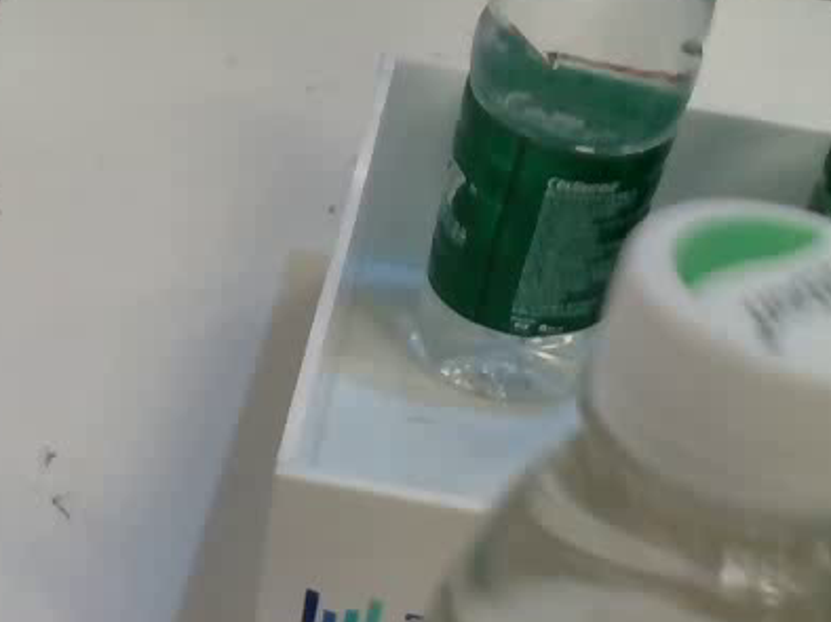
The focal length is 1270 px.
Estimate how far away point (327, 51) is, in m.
0.570
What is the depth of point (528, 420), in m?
0.400
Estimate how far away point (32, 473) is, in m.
0.362
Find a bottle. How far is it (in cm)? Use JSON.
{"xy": [595, 24], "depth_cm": 32.1}
